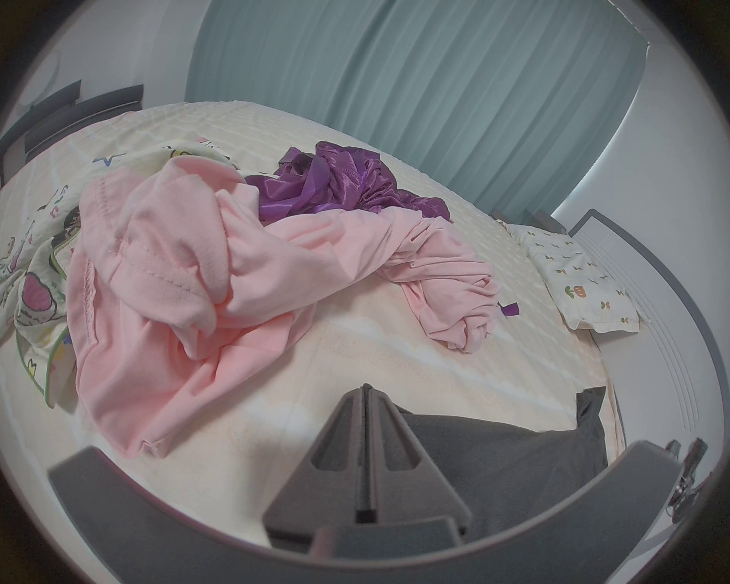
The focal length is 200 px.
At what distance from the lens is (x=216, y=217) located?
0.205 ft

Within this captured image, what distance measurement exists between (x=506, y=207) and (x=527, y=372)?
135.8cm

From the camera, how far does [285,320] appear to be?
0.11m

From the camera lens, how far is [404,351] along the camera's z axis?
0.504 ft

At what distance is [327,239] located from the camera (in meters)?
0.11

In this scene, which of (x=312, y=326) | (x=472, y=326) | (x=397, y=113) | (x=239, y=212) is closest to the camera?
(x=239, y=212)

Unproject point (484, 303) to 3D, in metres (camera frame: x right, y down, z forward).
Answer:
(0.110, 0.011, 0.163)

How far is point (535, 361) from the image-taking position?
231 mm

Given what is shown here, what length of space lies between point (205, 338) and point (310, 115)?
1.46 metres

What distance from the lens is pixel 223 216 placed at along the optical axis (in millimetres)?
66

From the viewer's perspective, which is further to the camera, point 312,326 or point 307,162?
point 307,162

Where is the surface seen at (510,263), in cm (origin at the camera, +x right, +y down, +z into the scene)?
(40.7, -8.0, 47.2)

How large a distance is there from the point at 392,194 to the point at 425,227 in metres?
0.09

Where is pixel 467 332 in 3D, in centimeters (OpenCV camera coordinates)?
(9.4, 3.7, 16.5)

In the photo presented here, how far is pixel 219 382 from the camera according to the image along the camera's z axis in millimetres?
70

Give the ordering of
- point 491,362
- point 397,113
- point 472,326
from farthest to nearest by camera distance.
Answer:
point 397,113 → point 491,362 → point 472,326

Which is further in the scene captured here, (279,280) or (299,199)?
(299,199)

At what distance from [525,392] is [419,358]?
165 millimetres

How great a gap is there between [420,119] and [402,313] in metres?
1.28

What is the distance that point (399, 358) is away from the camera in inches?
5.80

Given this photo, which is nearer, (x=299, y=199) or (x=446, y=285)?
(x=299, y=199)

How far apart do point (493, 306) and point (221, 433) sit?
0.736ft

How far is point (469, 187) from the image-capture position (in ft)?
3.56
